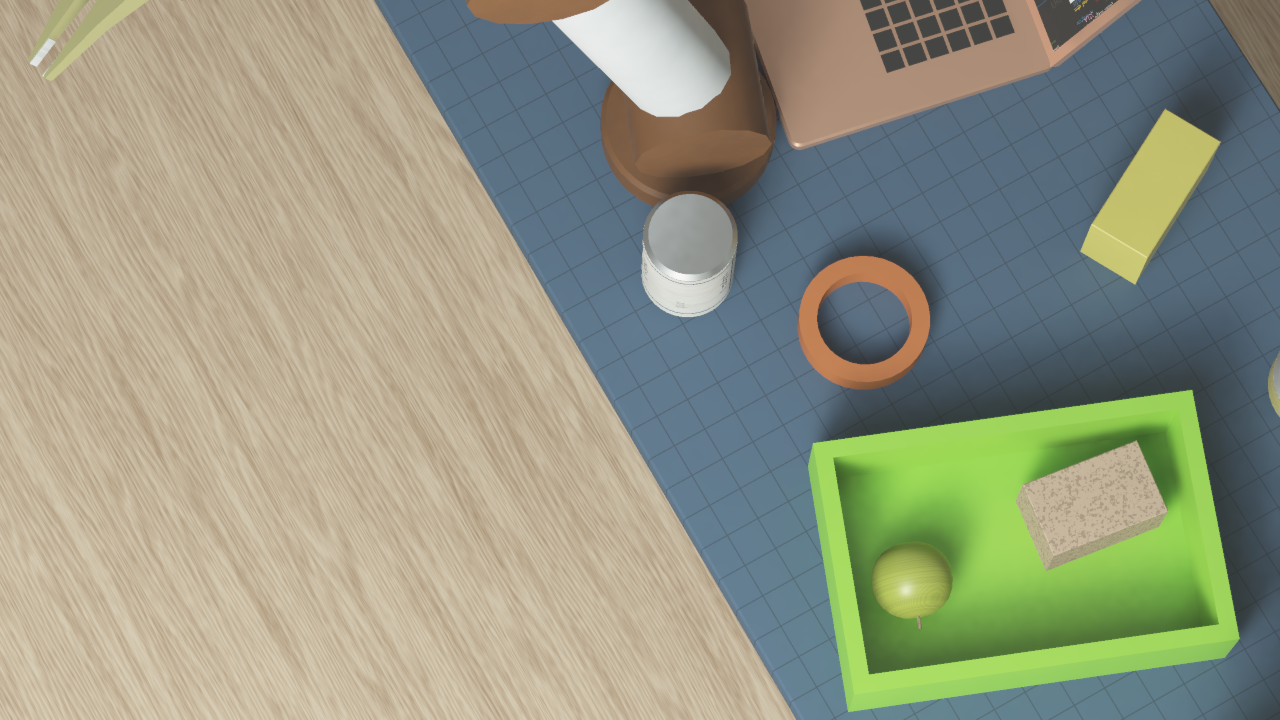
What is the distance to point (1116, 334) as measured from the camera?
3177mm

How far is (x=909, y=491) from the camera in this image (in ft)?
10.294

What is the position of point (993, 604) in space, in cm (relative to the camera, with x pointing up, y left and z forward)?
(-19.3, -27.8, 311.4)

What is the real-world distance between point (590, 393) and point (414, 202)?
0.263m

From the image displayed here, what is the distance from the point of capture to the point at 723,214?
3.085 meters

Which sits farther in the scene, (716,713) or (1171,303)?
(716,713)

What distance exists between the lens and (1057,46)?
321.4 cm

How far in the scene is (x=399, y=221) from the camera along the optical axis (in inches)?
154.66

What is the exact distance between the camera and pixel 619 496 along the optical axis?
151.83 inches

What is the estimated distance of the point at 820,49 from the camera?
3226 mm

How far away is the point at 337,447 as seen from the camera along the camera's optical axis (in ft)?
12.685

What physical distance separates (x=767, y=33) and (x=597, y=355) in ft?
0.996

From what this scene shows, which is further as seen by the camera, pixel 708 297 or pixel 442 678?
pixel 442 678

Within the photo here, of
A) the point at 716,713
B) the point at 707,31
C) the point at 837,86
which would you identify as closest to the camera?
the point at 707,31

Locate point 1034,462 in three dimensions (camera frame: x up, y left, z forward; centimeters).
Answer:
(-8.2, -31.4, 314.5)

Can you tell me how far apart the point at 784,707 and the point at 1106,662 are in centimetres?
79.2

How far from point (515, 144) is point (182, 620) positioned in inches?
32.09
